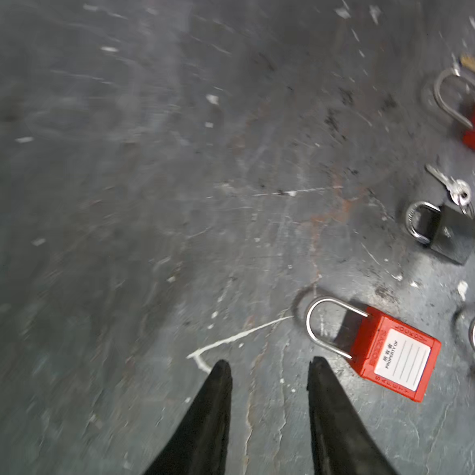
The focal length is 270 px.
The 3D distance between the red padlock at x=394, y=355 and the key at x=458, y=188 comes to 12.3 centimetres.
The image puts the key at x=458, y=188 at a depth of 20.2 centimetres.
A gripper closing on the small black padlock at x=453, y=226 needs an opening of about 3.1 centimetres.
